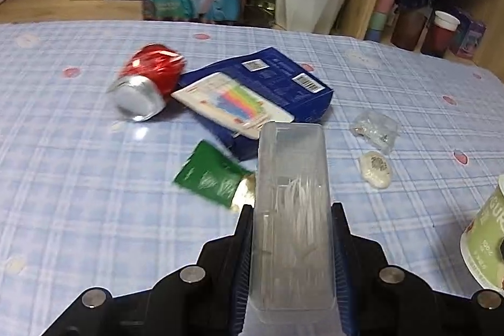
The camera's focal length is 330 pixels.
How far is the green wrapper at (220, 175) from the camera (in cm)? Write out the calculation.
True size ≈ 4.2 cm
Edge pixels: (209, 199), (229, 158)
Size in pixels = sqrt((229 - 209)^2 + (199 - 158)^2) = 46 px
Depth = focal length * true size / size in pixels = 330 * 4.2 / 46 = 30.1 cm
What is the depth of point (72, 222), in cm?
23.3
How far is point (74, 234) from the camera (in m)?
0.225
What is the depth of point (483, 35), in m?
0.786
